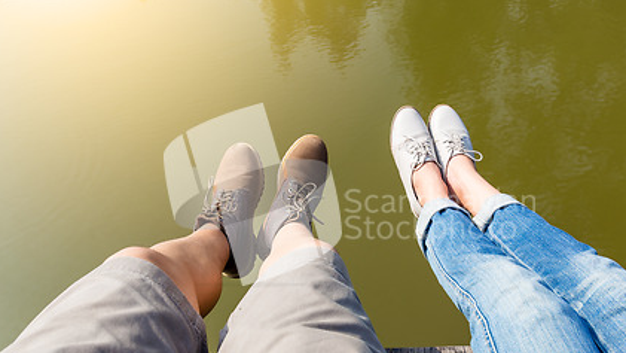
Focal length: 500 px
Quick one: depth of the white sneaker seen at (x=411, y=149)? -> I'd estimate 40.7 in.
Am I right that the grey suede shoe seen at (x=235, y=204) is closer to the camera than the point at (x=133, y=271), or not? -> No.
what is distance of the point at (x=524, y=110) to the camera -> It's 43.9 in away.
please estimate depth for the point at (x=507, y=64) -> 48.0 in, roughly.
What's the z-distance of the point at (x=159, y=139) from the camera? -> Close to 43.9 in.
